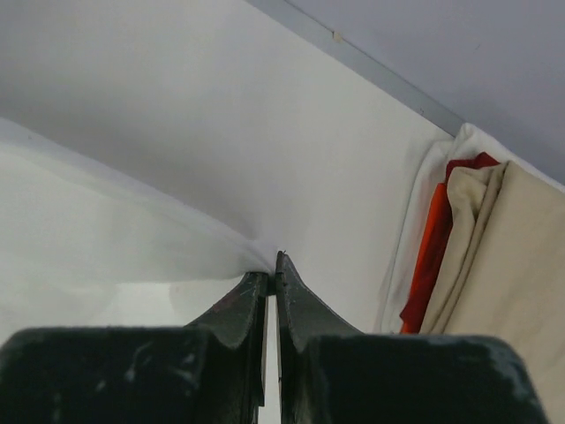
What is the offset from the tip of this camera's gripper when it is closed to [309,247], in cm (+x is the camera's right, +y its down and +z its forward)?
(2.5, 0.6, 12.4)

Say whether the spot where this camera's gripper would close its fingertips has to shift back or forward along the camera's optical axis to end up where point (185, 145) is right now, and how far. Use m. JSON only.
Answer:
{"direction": "forward", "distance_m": 0.081}

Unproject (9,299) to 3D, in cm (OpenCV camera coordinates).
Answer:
(-15.8, 4.9, 19.8)

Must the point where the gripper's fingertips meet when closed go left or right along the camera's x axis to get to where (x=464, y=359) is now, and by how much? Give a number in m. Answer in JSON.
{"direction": "right", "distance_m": 0.021}

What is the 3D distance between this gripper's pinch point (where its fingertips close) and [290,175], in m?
0.123

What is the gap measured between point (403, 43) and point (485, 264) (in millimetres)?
176

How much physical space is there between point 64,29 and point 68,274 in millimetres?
144

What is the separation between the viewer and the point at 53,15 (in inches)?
7.69

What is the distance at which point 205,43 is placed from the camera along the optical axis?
0.749 feet

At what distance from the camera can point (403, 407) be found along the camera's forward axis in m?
0.030

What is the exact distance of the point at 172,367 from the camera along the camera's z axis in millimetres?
32

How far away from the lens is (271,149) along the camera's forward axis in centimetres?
25.3

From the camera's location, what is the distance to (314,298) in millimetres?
96

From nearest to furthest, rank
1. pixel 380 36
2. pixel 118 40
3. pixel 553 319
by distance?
pixel 118 40
pixel 380 36
pixel 553 319

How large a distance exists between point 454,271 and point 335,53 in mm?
191

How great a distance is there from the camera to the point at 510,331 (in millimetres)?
275

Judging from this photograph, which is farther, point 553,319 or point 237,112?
point 553,319

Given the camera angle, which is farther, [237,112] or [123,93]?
[237,112]

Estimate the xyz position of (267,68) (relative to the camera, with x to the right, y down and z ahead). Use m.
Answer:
(-0.011, -0.104, 0.246)

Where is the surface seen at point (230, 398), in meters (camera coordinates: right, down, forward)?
(-0.007, 0.025, 0.046)

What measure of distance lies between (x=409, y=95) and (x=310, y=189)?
0.127m

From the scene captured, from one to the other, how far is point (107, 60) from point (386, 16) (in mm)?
186

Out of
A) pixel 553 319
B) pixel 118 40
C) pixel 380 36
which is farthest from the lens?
pixel 553 319

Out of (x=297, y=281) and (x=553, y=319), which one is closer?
(x=297, y=281)

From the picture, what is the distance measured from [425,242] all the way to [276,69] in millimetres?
183

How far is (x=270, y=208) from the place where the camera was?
0.257 meters

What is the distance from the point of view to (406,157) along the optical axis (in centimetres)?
30.2
